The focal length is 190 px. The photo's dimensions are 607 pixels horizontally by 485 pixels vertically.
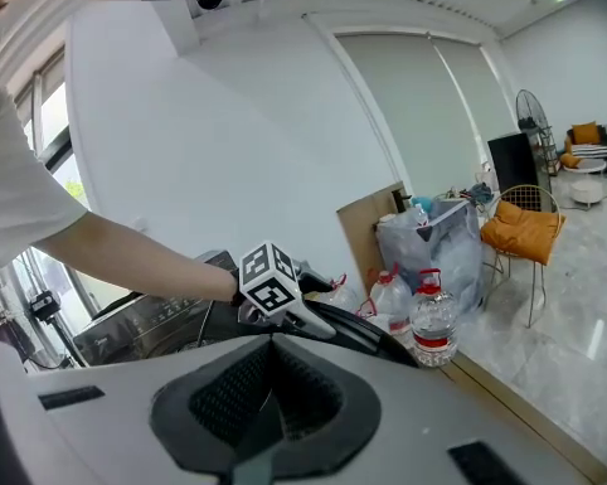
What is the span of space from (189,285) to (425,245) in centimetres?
108.9

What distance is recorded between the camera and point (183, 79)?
0.984 metres

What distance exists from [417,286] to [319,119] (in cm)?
132.4

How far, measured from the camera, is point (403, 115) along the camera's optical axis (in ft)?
5.419

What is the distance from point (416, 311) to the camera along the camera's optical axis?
0.882 m

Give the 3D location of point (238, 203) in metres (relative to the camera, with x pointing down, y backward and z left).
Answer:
(-0.268, -1.227, 0.437)

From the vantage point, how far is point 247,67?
1.085 m

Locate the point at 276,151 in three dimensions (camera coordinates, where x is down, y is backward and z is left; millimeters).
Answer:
(-631, -1234, 175)

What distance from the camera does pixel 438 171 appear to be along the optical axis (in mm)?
1854

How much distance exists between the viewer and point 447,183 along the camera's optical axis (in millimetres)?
1914

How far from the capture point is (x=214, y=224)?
3.975 ft

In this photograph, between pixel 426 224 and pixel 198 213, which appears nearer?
pixel 426 224

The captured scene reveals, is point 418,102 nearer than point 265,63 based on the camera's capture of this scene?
No

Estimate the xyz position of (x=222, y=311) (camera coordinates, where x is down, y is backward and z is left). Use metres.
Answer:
(0.216, -0.530, 0.245)

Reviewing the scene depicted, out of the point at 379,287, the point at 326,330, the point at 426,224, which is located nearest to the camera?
the point at 326,330

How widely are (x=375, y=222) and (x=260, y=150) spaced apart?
3.292ft

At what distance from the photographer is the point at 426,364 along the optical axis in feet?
2.984

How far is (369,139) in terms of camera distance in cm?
137.9

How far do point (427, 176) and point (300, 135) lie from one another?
1.440m

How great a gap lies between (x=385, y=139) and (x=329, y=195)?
2.258ft

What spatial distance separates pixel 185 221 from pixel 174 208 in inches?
4.91

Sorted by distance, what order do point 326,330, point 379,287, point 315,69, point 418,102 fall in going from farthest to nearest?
point 418,102, point 315,69, point 379,287, point 326,330

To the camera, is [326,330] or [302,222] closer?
[326,330]
